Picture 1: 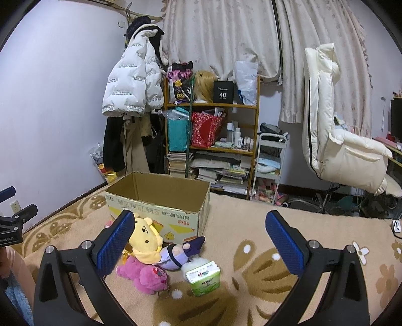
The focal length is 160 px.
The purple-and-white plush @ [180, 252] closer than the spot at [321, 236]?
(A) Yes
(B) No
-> A
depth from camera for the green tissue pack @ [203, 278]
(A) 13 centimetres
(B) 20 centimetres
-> B
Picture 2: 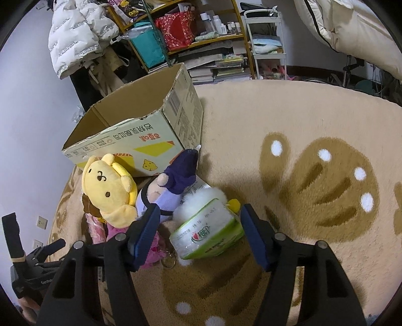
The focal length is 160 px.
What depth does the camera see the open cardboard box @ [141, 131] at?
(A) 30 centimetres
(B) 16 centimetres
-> B
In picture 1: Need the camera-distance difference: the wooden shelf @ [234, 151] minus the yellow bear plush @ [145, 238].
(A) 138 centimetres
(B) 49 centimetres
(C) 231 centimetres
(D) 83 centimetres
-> D
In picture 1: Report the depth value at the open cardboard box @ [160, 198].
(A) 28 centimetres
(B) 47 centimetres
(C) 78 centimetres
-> B
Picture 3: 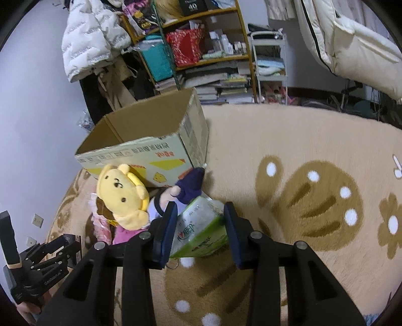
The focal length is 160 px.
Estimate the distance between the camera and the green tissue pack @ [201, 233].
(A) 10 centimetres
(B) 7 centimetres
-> A
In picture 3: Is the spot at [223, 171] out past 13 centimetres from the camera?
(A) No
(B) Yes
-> B
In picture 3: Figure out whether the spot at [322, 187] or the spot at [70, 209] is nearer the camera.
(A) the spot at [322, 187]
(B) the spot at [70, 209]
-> A
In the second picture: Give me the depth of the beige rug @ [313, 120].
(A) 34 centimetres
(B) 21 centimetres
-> B
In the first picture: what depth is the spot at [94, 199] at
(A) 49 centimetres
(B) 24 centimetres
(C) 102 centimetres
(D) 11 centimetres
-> A
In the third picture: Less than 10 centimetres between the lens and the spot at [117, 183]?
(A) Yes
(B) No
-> B
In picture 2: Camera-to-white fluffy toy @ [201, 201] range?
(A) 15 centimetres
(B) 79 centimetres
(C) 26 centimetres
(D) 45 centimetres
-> A
